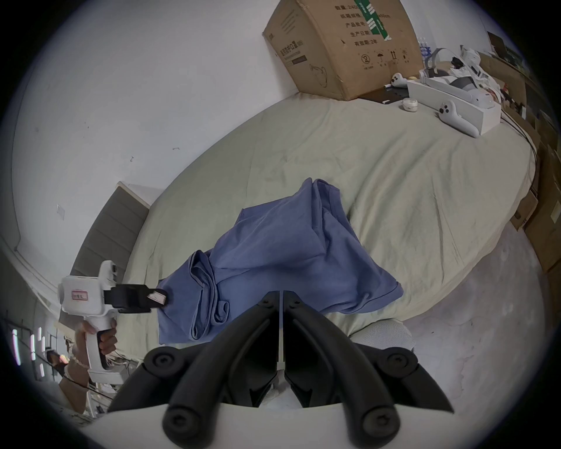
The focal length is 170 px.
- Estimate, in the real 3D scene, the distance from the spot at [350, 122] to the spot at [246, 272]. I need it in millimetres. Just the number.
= 445
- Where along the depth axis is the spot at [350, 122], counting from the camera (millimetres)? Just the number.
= 371
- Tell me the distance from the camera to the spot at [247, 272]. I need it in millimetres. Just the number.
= 239
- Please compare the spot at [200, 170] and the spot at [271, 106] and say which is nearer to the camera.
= spot at [200, 170]
